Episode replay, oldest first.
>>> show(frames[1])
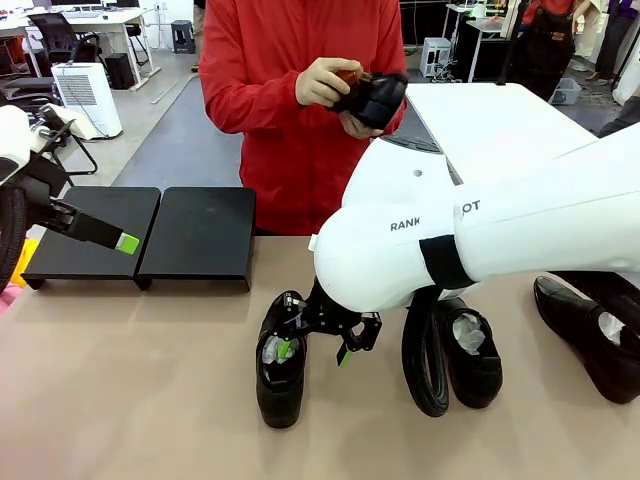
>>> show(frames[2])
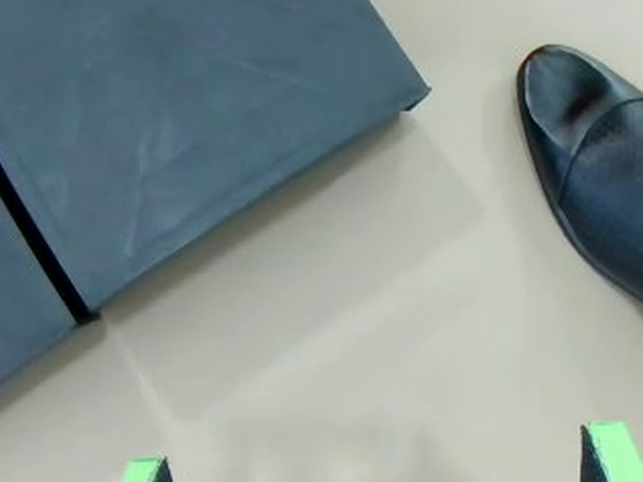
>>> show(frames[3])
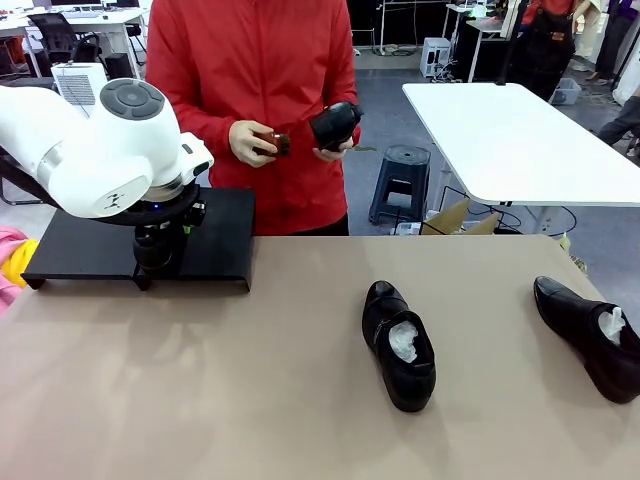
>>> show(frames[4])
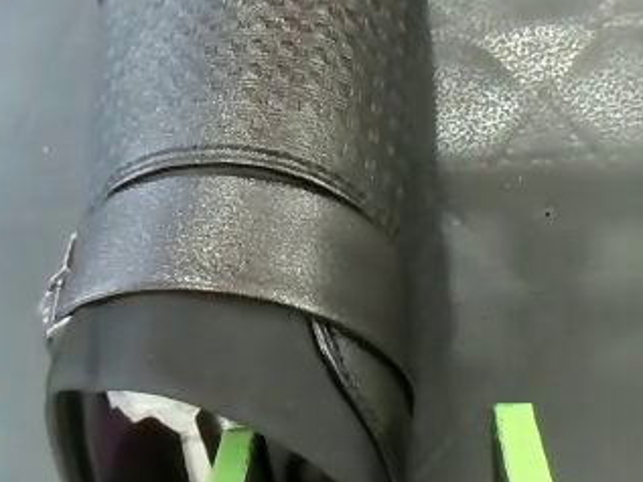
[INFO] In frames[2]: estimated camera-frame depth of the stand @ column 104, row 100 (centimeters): 36.7
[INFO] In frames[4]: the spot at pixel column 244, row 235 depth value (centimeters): 12.1
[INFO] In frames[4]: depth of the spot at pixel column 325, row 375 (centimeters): 11.8
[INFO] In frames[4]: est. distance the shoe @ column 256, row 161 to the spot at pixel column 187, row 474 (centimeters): 9.1
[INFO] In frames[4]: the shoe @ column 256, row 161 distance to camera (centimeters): 12.8
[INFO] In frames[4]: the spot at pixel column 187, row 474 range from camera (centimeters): 17.7
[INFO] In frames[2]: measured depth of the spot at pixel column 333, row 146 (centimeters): 37.8
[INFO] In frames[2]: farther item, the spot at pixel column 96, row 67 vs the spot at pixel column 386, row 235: spot at pixel column 386, row 235
